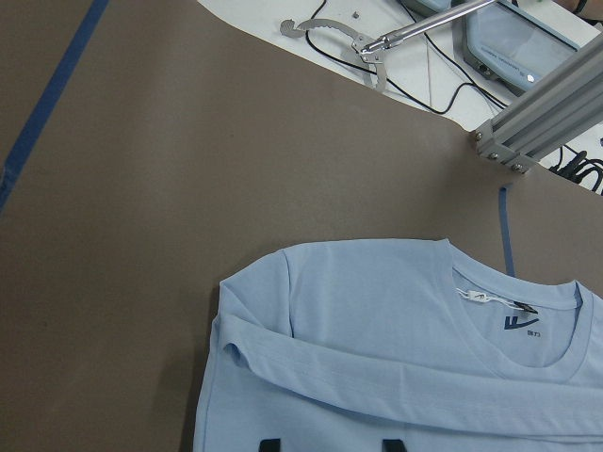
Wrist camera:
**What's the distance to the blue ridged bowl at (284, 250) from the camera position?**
not in frame

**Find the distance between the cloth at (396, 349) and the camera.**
about 31.6 cm

